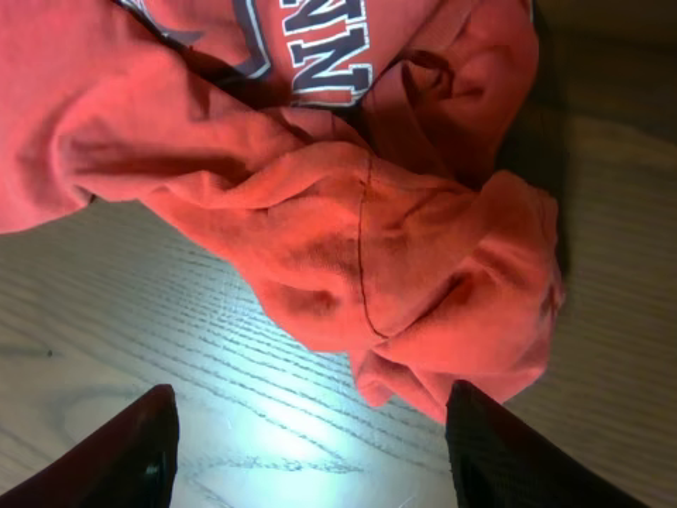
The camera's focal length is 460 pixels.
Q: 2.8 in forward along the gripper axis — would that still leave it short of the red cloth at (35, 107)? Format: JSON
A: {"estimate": true}
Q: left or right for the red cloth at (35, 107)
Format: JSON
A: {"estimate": "left"}
